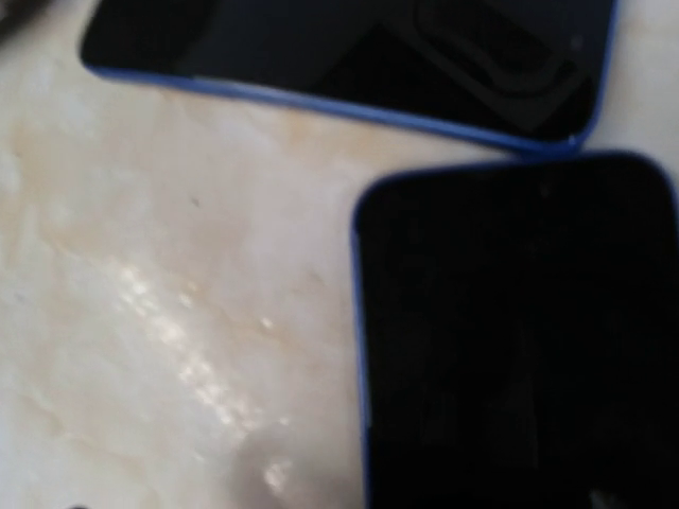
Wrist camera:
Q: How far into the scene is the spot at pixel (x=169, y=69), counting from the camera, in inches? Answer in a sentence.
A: In this image, the depth of the spot at pixel (x=169, y=69) is roughly 5.5 inches.
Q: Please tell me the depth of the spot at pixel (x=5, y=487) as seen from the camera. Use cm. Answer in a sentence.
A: The distance between the lens and the spot at pixel (x=5, y=487) is 14.1 centimetres.
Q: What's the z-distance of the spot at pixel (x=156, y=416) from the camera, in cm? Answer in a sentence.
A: The spot at pixel (x=156, y=416) has a depth from the camera of 13.2 centimetres.
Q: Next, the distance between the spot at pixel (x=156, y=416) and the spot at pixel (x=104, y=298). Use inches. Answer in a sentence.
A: The actual distance between the spot at pixel (x=156, y=416) and the spot at pixel (x=104, y=298) is close to 1.4 inches.
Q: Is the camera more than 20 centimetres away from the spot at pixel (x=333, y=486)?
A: nope
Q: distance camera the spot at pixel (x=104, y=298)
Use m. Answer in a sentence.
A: In camera coordinates, the spot at pixel (x=104, y=298) has a depth of 0.141 metres.
